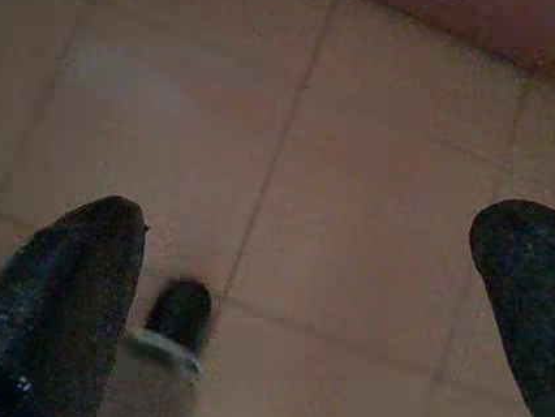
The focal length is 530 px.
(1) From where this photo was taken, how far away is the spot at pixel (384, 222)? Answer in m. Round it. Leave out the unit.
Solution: 0.69
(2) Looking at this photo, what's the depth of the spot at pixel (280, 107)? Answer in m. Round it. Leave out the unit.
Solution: 0.67
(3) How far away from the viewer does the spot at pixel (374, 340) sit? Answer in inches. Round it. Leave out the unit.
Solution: 27
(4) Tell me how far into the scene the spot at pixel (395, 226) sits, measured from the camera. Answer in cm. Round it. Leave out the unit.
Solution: 69
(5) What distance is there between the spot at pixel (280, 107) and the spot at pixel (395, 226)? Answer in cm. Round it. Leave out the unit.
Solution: 22
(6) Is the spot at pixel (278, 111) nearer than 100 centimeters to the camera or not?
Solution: Yep.
